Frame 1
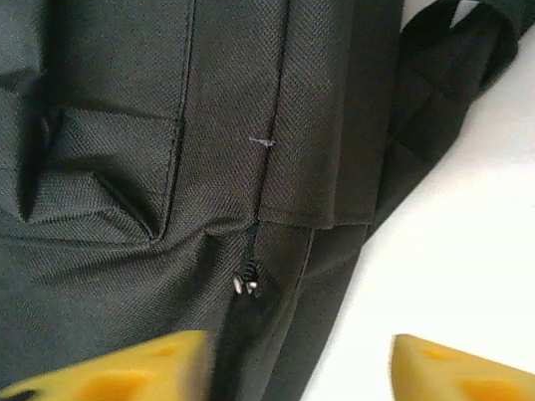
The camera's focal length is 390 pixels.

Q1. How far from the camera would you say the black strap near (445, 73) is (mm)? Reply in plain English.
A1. I'd estimate 163 mm.

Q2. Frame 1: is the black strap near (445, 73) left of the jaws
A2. no

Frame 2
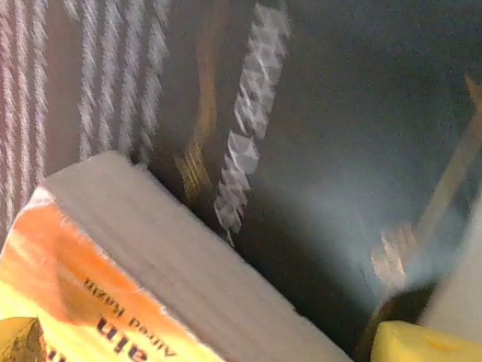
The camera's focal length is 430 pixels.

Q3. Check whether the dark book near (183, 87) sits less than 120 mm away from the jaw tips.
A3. yes

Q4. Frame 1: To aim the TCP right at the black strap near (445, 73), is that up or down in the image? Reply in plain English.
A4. The answer is up.

